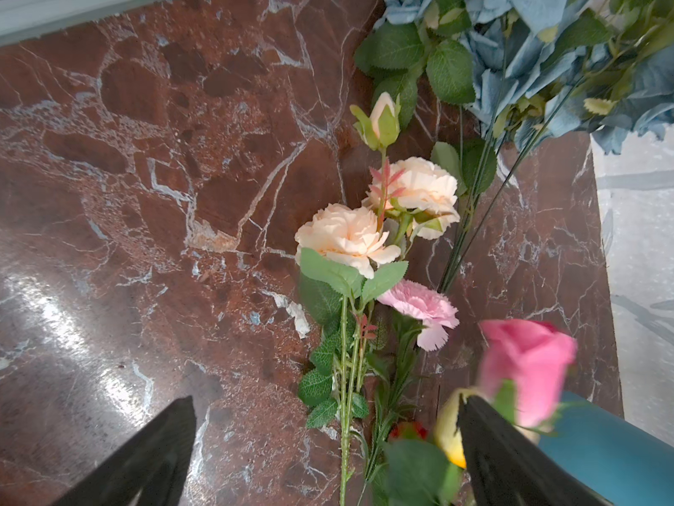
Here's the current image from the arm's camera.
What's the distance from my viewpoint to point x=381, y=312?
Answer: ~27.5 centimeters.
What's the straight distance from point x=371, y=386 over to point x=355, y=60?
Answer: ~27.5 centimeters.
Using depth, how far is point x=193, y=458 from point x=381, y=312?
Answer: ~18.8 centimeters.
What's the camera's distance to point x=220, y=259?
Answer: ~20.3 centimeters.
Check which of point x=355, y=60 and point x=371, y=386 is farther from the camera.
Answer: Point x=371, y=386.
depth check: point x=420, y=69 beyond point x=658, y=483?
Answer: No.
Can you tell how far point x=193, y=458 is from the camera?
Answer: ~21.1 centimeters.
